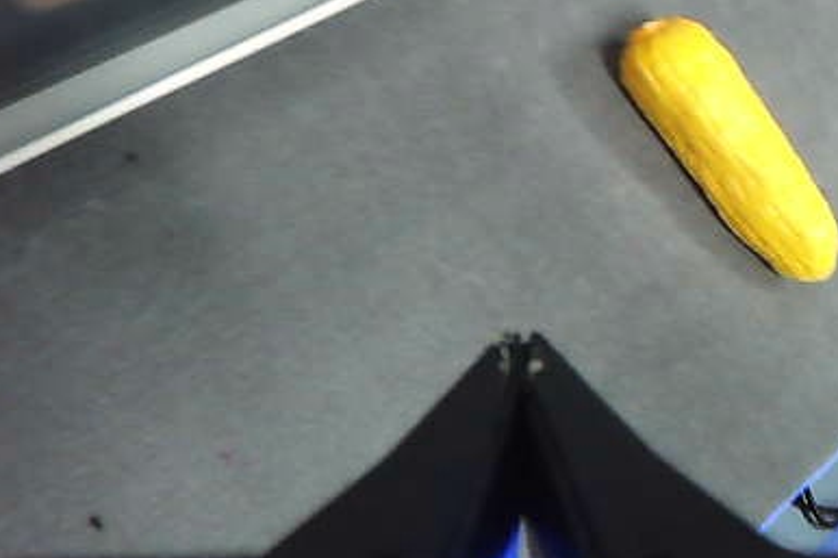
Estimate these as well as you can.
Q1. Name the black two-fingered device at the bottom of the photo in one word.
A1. Gripper

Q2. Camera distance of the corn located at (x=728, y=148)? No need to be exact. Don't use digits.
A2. four hundred sixteen millimetres

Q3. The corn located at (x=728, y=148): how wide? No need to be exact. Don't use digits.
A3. forty-three millimetres

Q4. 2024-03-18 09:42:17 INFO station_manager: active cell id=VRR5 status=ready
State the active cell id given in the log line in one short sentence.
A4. The active cell id is VRR5.

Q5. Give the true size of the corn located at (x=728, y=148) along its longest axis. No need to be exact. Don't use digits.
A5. one hundred thirty-seven millimetres

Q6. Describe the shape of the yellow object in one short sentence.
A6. It is long and roughly cylindrical with rounded ends.

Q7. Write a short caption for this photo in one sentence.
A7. A bright yellow object rests on a grey surface.

